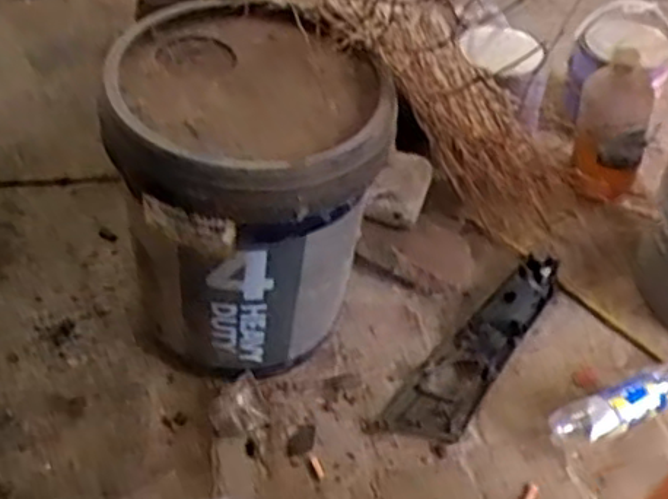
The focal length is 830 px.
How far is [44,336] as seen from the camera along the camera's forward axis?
101.8 centimetres

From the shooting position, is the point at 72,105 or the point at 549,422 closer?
the point at 549,422

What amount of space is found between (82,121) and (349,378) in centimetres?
64.6

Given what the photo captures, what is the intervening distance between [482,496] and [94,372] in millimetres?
482

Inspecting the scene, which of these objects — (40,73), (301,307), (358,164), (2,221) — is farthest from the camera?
(40,73)

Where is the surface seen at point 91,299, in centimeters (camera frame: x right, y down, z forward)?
(-31.2, 6.5, 106.6)

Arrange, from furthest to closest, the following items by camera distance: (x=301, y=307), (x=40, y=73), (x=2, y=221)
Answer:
(x=40, y=73) → (x=2, y=221) → (x=301, y=307)

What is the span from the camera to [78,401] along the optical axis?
97.1 cm

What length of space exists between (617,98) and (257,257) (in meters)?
0.60

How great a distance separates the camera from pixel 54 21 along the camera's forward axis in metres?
1.36

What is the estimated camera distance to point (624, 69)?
44.96 inches

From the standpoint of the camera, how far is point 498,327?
107.4cm

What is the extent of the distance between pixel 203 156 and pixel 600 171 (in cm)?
66.5

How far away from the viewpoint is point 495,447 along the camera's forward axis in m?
0.98

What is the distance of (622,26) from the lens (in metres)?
1.28

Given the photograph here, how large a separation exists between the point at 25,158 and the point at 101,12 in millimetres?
321

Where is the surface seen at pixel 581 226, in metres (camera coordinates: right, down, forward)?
(0.349, -0.032, 1.166)

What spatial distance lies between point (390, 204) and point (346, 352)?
0.21m

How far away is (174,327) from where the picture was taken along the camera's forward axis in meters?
0.98

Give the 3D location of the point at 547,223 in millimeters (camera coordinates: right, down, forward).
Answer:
(306, -37, 1184)

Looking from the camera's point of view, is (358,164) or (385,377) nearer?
(358,164)

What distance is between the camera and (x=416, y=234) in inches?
44.29

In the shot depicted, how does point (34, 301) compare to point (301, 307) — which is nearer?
point (301, 307)
